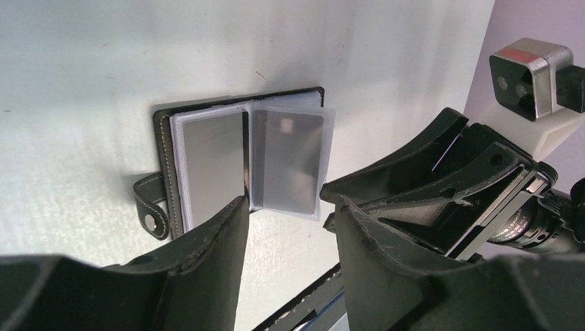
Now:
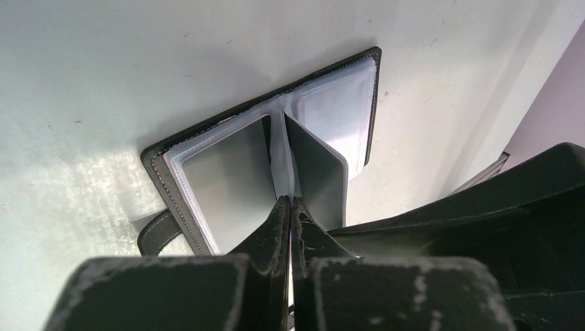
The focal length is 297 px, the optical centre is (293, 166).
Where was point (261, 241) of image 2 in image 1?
on the gripper
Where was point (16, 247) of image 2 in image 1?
out of view
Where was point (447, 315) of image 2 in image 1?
on the gripper
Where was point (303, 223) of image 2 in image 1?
on the gripper
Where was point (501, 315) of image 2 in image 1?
on the gripper
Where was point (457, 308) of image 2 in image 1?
on the gripper
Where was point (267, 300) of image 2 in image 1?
on the gripper
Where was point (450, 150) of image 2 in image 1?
hidden
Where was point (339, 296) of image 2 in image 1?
on the gripper
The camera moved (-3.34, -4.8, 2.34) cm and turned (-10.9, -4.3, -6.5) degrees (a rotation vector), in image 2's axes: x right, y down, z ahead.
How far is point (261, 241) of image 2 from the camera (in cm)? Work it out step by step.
In image 1: it moves with the camera, so can't triangulate
Estimated depth ~ 8.8 cm
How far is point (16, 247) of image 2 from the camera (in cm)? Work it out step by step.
In image 1: out of view, so can't triangulate
Estimated depth ~ 12.1 cm
